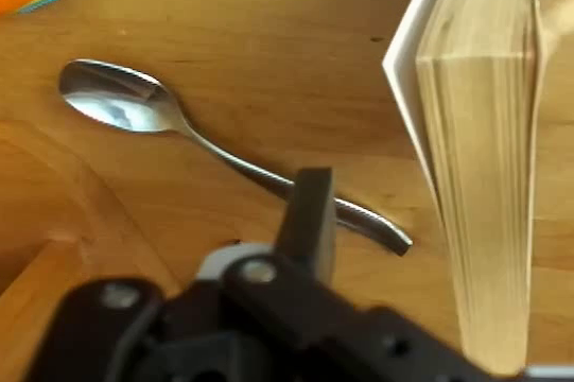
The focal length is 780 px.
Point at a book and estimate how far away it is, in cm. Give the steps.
Location: (465, 56)
Opposite edges: (406, 128), (536, 128)
Size in pixels = 536 - 406 = 130 px
Real size ≈ 3.3 cm
Depth = focal length × real size / size in pixels = 780 × 3.3 / 130 = 19.8 cm
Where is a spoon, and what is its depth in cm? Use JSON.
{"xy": [120, 97], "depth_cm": 40.9}
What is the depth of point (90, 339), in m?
0.099
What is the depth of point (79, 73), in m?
0.402
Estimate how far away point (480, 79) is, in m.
0.187
